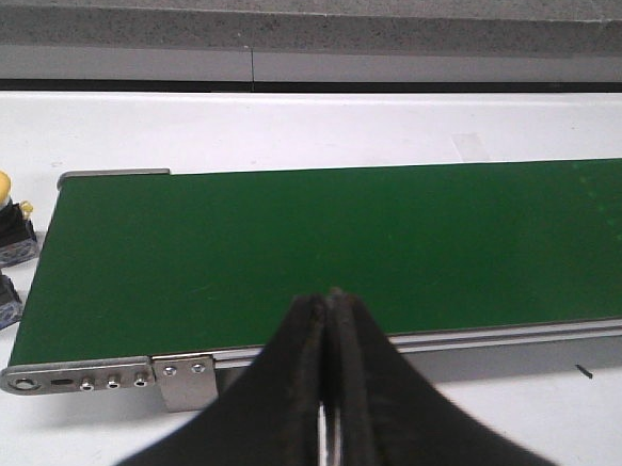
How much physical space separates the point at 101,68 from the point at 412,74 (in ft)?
1.114

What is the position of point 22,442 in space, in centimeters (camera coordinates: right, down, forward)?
(-17.7, 12.8, 33.5)

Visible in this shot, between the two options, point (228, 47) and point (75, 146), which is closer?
point (75, 146)

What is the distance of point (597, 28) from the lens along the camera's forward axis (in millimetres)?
548

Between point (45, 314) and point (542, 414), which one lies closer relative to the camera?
point (45, 314)

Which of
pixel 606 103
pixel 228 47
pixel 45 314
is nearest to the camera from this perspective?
pixel 45 314

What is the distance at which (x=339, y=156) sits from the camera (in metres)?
0.524

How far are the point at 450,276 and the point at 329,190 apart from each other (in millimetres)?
111

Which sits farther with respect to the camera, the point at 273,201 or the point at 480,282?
the point at 273,201

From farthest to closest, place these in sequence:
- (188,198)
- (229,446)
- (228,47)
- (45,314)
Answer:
(228,47), (188,198), (45,314), (229,446)

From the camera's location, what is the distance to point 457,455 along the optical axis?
0.064 metres

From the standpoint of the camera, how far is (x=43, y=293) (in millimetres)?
324

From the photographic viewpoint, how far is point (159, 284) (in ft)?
1.091

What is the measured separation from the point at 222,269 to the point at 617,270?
26.8 cm

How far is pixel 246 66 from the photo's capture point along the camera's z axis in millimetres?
567

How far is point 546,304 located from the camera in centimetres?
33.8

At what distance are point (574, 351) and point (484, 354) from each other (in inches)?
2.75

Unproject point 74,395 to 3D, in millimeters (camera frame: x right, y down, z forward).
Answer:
(-155, 106, 356)

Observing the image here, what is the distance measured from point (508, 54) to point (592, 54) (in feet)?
0.321

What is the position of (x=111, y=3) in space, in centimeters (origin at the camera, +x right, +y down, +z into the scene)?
(-19.0, -21.9, 49.8)

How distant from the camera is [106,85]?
57.1cm

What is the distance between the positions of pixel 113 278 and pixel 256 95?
0.314 m

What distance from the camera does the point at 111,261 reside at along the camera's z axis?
34.2cm
